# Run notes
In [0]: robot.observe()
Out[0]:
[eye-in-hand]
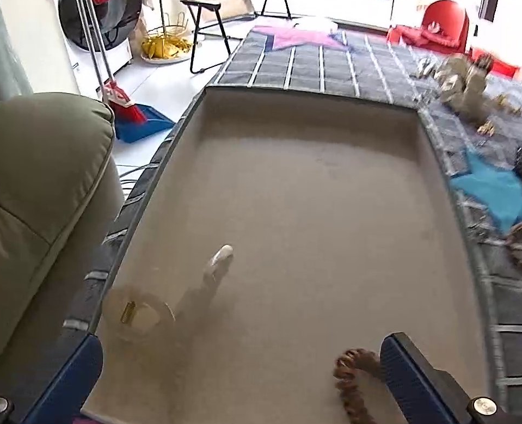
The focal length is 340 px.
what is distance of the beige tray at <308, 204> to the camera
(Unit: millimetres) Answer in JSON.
{"value_mm": 248}
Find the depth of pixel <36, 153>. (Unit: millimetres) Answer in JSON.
{"value_mm": 406}
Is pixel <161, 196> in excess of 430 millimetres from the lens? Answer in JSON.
{"value": false}
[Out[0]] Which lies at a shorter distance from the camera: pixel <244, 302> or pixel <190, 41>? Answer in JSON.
{"value": "pixel <244, 302>"}
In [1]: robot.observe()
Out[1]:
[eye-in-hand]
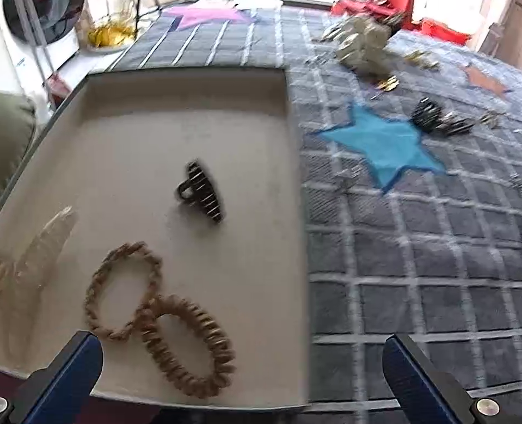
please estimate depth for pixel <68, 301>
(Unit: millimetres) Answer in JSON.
{"value_mm": 179}
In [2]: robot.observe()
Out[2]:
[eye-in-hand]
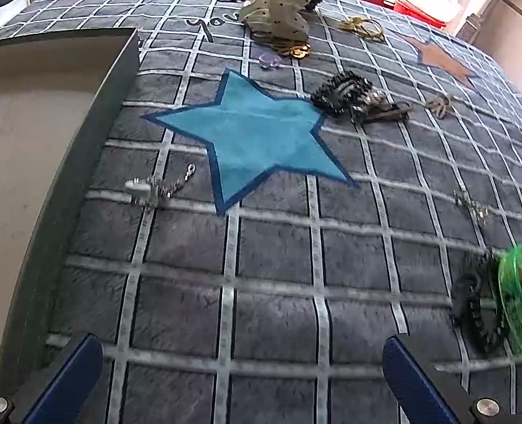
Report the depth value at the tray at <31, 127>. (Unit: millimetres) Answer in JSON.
{"value_mm": 178}
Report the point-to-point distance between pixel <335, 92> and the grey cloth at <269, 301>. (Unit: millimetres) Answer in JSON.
{"value_mm": 177}
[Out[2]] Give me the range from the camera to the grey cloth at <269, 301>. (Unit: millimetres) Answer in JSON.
{"value_mm": 148}
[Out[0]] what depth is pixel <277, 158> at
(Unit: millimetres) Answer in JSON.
{"value_mm": 283}
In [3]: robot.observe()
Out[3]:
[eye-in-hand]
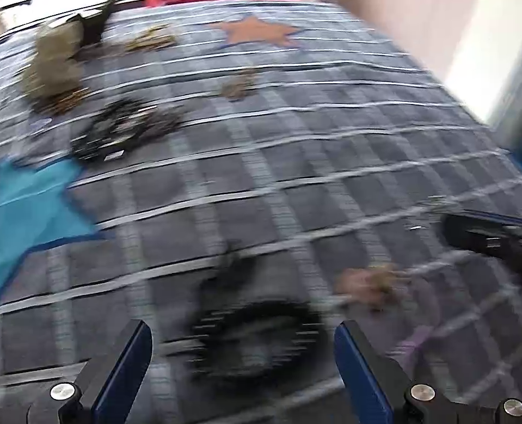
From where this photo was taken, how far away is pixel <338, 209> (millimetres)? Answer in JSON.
{"value_mm": 200}
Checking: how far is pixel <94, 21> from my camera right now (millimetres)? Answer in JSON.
{"value_mm": 302}
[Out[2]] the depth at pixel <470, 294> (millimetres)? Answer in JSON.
{"value_mm": 160}
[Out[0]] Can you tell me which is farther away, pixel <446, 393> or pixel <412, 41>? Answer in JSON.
{"value": "pixel <412, 41>"}
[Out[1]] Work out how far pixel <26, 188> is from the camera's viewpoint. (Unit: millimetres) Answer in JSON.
{"value_mm": 217}
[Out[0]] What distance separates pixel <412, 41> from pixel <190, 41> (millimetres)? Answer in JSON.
{"value_mm": 1266}
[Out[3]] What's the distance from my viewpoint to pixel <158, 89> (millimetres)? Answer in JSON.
{"value_mm": 270}
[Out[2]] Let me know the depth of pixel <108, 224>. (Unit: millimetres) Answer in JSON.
{"value_mm": 155}
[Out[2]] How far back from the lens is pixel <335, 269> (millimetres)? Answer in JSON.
{"value_mm": 164}
